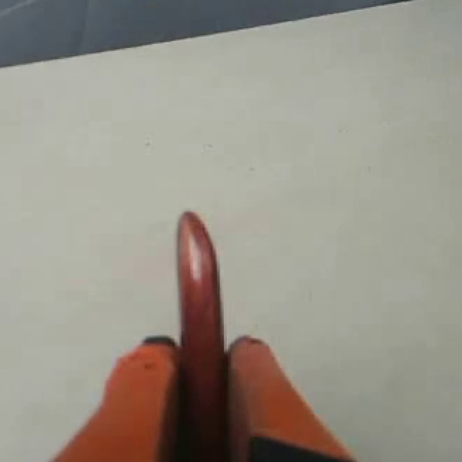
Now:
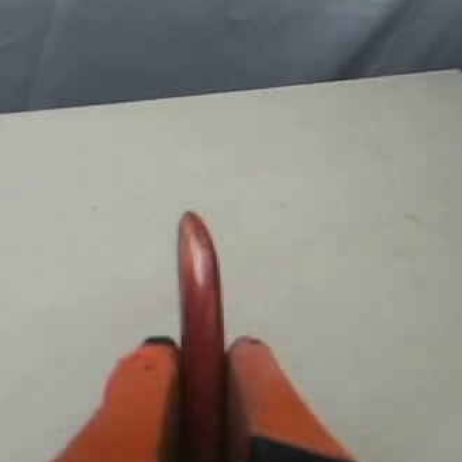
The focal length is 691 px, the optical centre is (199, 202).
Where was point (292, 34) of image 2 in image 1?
out of view
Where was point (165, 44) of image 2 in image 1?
out of view
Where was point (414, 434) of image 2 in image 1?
out of view
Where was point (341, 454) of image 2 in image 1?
on the gripper
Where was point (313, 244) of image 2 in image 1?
[372, 168]
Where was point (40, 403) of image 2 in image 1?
[101, 328]
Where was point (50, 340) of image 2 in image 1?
[108, 270]
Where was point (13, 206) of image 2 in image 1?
[67, 146]
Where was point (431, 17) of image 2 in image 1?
out of view
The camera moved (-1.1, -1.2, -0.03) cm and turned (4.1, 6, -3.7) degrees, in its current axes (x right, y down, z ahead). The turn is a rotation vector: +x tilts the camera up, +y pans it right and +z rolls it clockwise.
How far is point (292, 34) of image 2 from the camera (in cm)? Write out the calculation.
In image 1: out of view, so can't triangulate
Depth by eye ≈ 81.5 cm
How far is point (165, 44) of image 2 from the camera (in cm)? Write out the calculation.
In image 1: out of view, so can't triangulate
Depth by eye ≈ 69.5 cm
